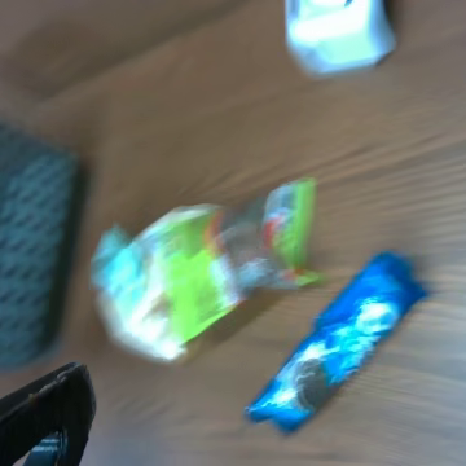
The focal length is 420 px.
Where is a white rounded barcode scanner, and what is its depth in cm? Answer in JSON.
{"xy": [339, 33], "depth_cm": 40.1}
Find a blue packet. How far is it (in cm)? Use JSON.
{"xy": [363, 316], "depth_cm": 34.1}
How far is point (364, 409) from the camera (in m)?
0.358
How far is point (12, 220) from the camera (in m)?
0.584
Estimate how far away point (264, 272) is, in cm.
38.5
